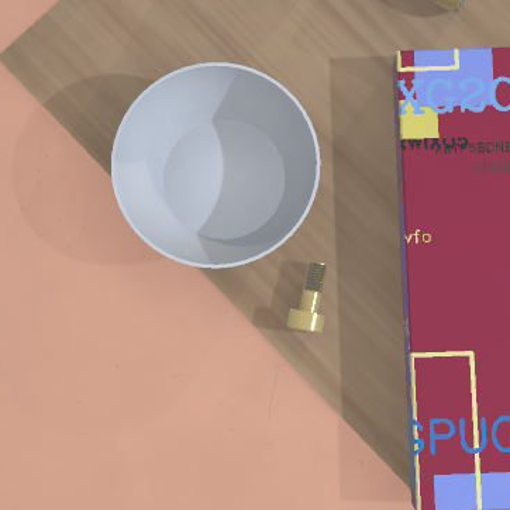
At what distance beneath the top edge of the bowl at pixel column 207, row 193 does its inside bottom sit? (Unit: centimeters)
3
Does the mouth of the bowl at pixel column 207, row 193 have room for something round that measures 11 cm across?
No
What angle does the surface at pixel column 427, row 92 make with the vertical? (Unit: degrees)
90
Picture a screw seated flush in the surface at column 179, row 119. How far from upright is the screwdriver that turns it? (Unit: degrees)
58
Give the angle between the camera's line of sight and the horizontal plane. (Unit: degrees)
82
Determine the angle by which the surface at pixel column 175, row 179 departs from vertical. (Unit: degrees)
90
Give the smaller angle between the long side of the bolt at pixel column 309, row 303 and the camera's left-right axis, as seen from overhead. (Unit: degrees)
77
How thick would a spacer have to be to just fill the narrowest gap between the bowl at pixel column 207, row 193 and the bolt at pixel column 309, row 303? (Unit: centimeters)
2
